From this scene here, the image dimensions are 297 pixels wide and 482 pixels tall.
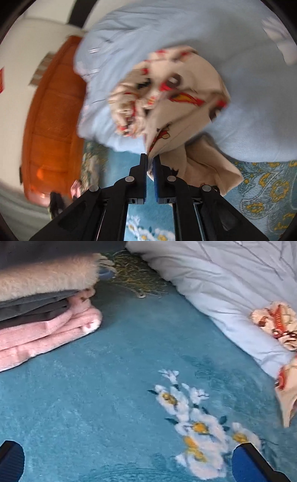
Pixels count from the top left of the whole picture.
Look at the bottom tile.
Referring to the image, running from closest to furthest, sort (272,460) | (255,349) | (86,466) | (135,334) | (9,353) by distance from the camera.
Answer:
(86,466), (9,353), (272,460), (135,334), (255,349)

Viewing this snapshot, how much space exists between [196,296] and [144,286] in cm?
13.3

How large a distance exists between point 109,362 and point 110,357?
0.45 inches

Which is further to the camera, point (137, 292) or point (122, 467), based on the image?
point (137, 292)

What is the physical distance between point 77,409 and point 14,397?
87 mm

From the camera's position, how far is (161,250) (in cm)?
66.0

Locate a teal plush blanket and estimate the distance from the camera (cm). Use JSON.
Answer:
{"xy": [80, 408], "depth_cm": 32.1}

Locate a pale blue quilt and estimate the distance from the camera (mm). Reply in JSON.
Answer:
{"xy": [236, 245], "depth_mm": 779}

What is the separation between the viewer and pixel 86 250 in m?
0.253

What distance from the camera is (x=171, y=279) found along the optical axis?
2.129 feet

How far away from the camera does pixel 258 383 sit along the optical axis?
0.499m

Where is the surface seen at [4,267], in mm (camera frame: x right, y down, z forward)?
(-138, -93, 204)

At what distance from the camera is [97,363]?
38.8 centimetres

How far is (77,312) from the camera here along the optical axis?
0.393 metres

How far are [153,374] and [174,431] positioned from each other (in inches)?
4.09

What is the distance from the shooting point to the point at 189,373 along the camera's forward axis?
0.446 meters

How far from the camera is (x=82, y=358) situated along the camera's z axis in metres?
0.385

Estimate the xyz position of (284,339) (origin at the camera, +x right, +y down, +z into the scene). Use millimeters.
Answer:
(314, -50, 519)

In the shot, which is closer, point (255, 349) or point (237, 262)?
point (255, 349)
